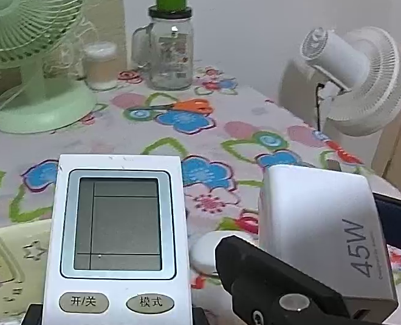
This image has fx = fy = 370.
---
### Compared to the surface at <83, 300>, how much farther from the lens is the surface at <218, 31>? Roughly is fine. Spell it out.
Seventy-one centimetres

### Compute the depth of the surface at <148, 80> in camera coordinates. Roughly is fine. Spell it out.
Sixty-seven centimetres

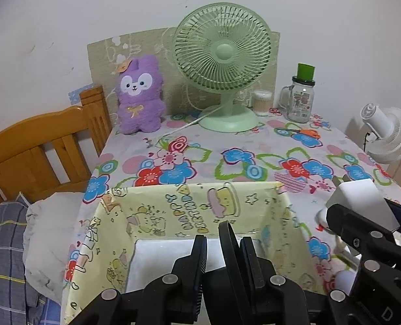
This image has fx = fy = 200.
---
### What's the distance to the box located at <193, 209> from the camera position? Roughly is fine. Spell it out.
Twenty-two centimetres

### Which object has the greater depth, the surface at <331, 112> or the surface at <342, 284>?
The surface at <331, 112>

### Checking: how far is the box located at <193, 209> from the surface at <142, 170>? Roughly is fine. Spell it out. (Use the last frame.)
Twenty-two centimetres

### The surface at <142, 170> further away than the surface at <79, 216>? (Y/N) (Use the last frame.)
Y

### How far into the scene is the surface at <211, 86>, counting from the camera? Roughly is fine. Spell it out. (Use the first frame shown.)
Sixty-seven centimetres

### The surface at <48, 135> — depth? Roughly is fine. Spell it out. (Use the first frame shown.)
Forty-nine centimetres

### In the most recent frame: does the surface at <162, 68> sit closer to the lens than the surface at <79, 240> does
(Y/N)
N

